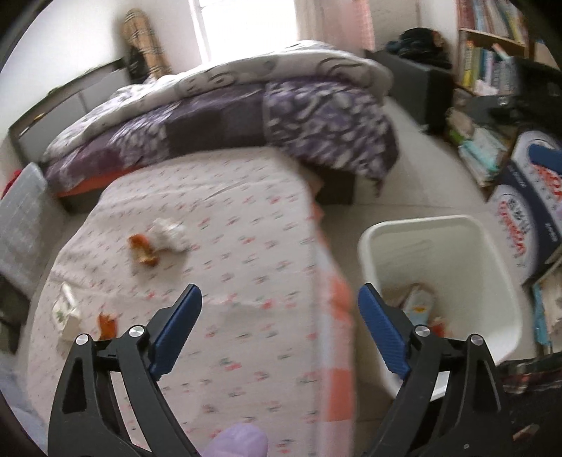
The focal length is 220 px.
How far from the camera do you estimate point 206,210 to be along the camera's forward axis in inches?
12.43

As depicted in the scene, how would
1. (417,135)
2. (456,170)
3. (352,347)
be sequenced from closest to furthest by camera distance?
(352,347) < (456,170) < (417,135)

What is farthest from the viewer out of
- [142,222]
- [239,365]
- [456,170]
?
[456,170]

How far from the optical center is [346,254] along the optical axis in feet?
1.791

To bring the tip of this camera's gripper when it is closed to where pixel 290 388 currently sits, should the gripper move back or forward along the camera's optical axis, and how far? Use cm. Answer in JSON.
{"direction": "forward", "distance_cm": 2.7}

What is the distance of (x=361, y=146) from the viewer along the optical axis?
0.413 metres

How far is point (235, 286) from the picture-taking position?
23.4 centimetres

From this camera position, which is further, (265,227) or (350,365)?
(265,227)

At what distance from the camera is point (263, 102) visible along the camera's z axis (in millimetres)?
410

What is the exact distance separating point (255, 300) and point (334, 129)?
0.362 m

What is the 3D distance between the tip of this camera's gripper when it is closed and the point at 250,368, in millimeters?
111

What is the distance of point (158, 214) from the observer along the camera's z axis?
0.327 meters

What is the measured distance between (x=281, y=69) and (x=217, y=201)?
406 millimetres

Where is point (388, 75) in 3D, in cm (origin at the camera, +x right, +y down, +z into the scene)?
(29.7, -42.9, 43.2)

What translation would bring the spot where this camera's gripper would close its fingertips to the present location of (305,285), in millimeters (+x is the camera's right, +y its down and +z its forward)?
(25, 23, 89)

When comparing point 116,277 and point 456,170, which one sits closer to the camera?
point 116,277

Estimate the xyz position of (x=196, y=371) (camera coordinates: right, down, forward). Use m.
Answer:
(-0.087, 0.144, 0.176)

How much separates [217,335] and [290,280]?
0.322 feet

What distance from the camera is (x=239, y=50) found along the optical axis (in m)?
1.810

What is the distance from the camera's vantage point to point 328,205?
26.06 inches

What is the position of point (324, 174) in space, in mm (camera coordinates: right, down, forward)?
(116, -152, 568)

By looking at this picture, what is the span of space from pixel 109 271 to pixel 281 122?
1.435 ft

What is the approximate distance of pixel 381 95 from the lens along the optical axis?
0.477m

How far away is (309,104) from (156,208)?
360 mm

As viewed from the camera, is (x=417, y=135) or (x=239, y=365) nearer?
(x=239, y=365)

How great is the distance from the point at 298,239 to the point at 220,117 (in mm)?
353

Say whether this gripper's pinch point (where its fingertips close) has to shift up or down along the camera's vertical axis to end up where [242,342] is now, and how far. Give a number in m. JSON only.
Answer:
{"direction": "down", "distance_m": 0.077}
